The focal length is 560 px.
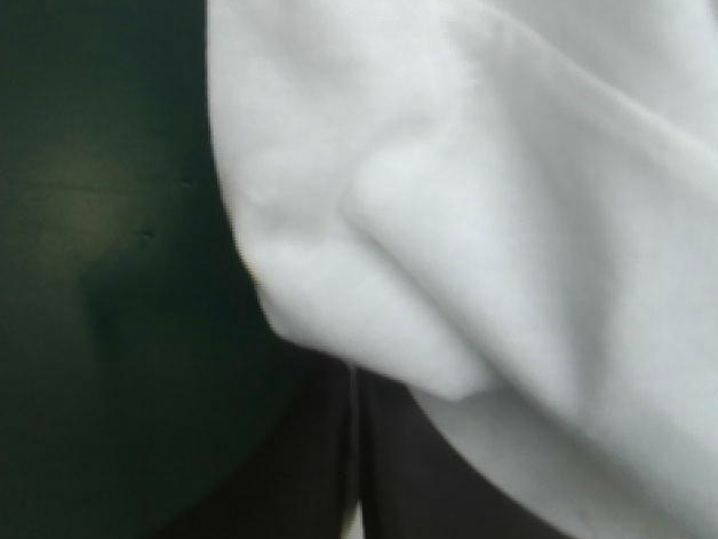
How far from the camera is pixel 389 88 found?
0.317 ft

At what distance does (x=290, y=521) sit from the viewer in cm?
6.3

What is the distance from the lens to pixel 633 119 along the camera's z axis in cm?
10.0

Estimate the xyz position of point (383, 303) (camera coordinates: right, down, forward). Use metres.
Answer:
(0.005, 0.006, 0.104)

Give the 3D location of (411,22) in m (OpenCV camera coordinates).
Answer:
(0.009, -0.042, 0.095)

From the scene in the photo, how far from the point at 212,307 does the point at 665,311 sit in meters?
0.085

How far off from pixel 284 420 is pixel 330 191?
3.9 centimetres

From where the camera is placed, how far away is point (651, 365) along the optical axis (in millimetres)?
106

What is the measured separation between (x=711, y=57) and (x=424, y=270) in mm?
62

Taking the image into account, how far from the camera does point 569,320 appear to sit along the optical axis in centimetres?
10.6

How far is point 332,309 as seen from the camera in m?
0.103

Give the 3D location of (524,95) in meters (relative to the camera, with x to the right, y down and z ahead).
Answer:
(0.030, -0.031, 0.101)

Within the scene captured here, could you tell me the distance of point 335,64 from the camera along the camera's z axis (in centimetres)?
9.5

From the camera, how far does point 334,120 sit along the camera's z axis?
98 mm

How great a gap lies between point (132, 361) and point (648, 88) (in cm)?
11.0

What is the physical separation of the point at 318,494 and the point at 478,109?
0.069 meters

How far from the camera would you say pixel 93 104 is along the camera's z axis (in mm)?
97

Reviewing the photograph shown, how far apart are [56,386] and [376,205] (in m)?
0.074
